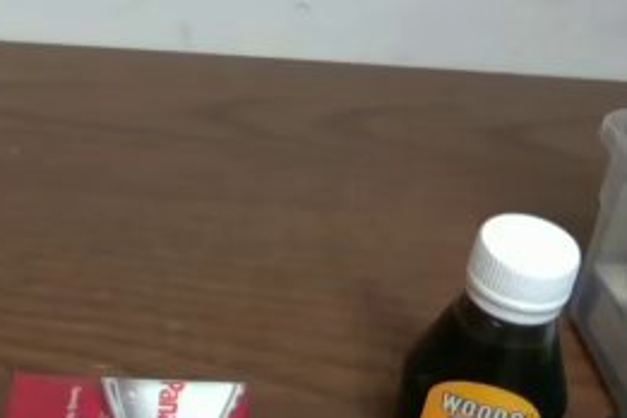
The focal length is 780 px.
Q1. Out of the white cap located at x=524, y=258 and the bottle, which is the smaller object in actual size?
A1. white cap

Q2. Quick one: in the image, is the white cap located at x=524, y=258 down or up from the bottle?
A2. up

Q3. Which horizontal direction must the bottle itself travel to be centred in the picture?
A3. left

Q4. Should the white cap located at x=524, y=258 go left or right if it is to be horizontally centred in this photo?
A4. left

